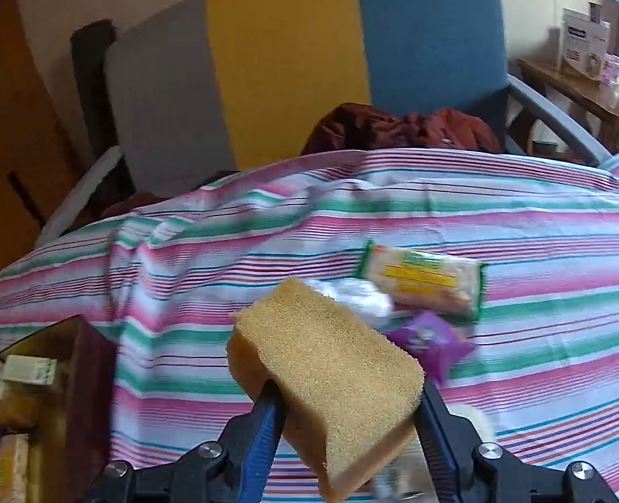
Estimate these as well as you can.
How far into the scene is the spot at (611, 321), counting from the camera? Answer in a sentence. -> The camera is separated from the spot at (611, 321) by 19.4 centimeters.
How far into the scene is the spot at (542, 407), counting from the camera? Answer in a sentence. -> The camera is separated from the spot at (542, 407) by 16.8 centimeters.
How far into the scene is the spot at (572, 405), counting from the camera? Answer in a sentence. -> The camera is separated from the spot at (572, 405) by 16.0 centimeters.
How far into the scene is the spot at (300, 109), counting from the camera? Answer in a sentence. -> The camera is separated from the spot at (300, 109) by 79.1 centimeters.
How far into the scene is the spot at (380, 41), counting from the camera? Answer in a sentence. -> The camera is separated from the spot at (380, 41) by 67.0 centimeters.
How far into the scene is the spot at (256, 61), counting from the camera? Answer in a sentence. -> The camera is separated from the spot at (256, 61) by 72.9 centimeters.
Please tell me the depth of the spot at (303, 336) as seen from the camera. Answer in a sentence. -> Seen from the camera, the spot at (303, 336) lies at a depth of 11.2 centimeters.
